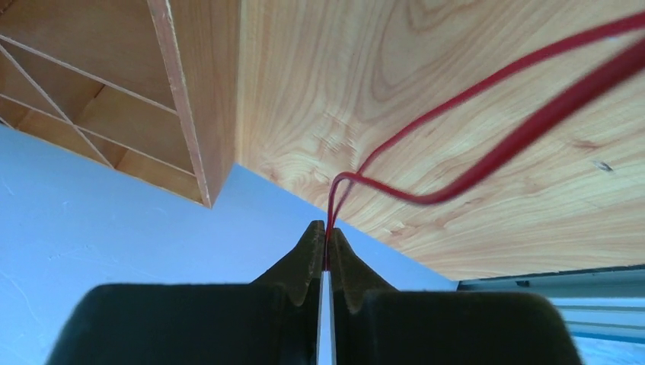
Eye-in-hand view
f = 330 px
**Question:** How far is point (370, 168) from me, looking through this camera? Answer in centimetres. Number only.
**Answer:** 21.1

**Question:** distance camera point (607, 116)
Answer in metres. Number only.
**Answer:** 0.110

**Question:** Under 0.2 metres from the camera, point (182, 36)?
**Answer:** yep

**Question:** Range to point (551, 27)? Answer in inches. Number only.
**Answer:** 3.7

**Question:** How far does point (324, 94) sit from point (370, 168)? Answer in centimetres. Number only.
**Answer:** 6.3

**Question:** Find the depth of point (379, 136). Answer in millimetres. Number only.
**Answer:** 179

